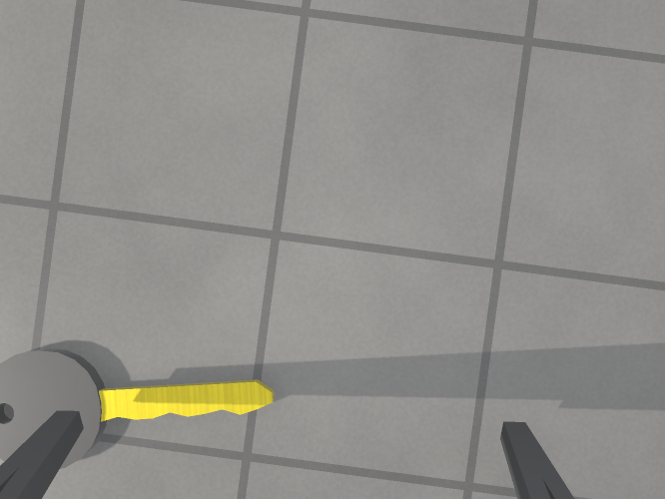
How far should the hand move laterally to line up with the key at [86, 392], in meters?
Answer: About 0.040m to the left.
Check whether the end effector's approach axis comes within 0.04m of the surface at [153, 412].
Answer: yes
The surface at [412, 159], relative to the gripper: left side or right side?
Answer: The surface at [412, 159]? right.
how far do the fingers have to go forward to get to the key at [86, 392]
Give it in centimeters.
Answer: 0.7cm ahead.
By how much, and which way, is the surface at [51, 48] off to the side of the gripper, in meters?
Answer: Something like 0.049m to the left.
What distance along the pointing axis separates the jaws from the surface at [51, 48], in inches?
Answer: Around 1.6in forward.
